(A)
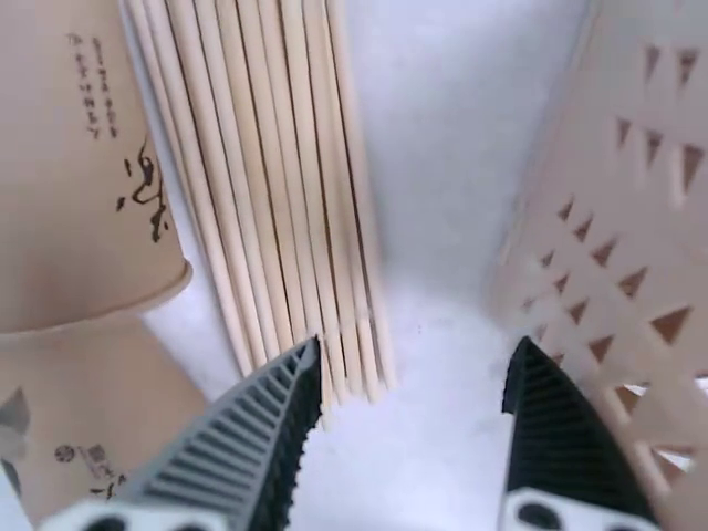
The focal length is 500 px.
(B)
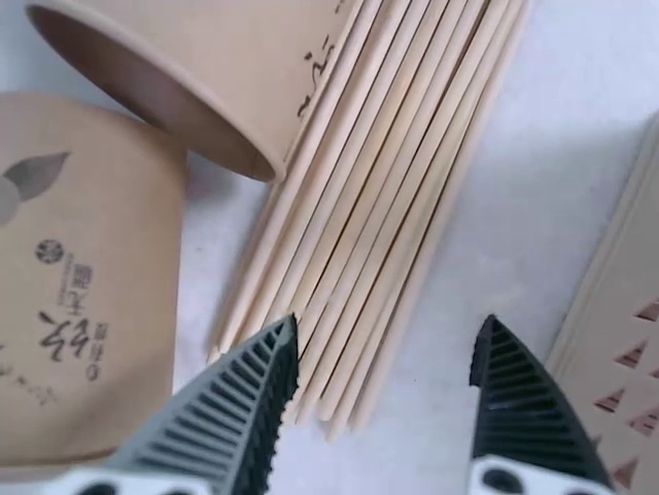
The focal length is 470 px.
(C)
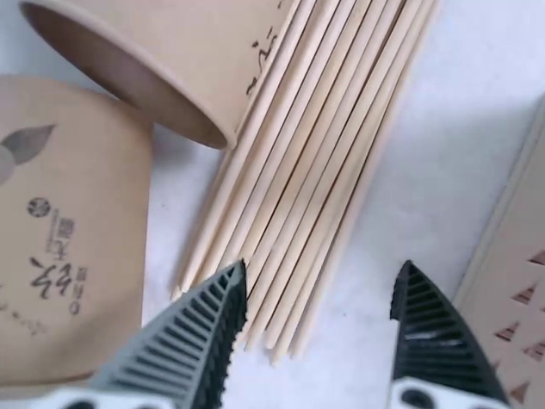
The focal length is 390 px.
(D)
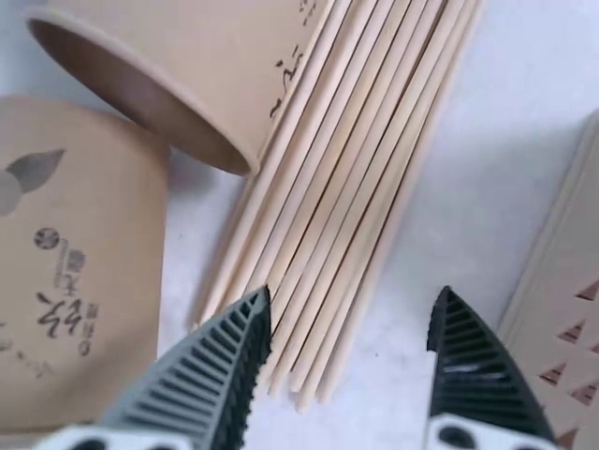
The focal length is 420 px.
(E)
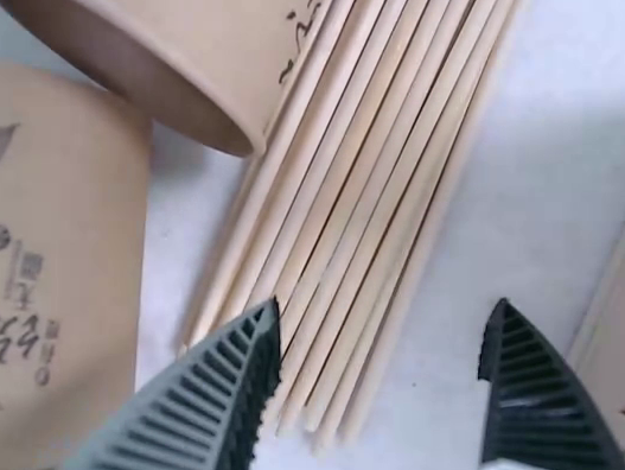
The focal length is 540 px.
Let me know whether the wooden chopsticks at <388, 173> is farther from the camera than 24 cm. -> Nope.
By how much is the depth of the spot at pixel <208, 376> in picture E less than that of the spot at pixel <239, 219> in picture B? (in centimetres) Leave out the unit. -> 5.3
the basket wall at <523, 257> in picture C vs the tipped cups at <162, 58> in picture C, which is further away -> basket wall
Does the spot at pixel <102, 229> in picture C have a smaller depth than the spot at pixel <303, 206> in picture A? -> Yep.
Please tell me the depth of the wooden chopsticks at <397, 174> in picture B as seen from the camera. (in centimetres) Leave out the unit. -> 15.6
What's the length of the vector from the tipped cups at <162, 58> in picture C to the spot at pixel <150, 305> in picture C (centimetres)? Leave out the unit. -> 10.4
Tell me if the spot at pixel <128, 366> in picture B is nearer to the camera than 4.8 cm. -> Nope.
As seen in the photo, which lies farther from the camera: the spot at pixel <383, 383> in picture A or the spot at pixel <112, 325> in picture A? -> spot at pixel <383, 383> in picture A
